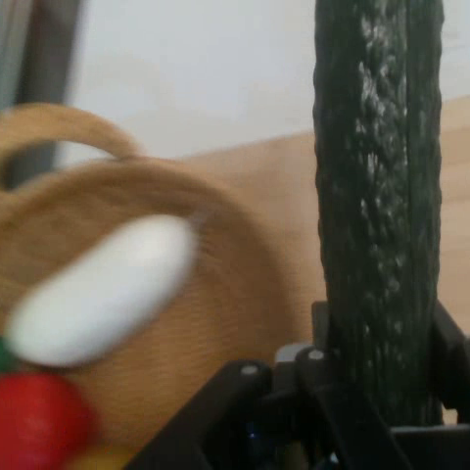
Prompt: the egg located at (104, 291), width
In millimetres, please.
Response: Looks like 59 mm.

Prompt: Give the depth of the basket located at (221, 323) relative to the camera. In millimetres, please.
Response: I'd estimate 395 mm.

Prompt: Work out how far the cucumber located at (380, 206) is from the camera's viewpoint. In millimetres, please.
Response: Roughly 142 mm.

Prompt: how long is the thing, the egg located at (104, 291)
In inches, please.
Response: 5 in or so.

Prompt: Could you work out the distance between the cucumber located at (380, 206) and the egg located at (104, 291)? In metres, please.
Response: My estimate is 0.26 m.

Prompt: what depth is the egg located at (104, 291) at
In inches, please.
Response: Around 14 in.

